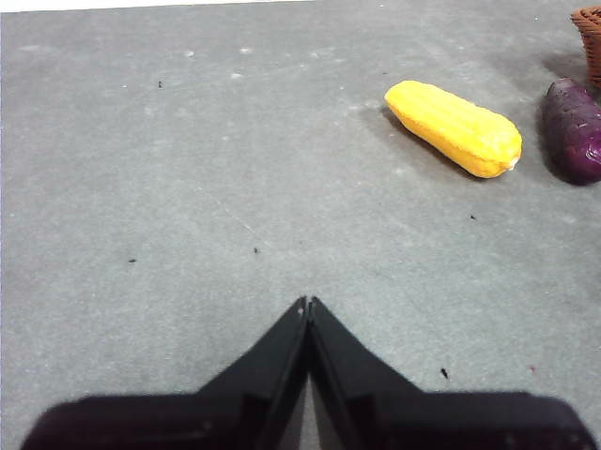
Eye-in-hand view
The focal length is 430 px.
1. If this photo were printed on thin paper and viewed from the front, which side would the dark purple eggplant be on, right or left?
right
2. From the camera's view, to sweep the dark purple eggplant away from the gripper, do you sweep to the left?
no
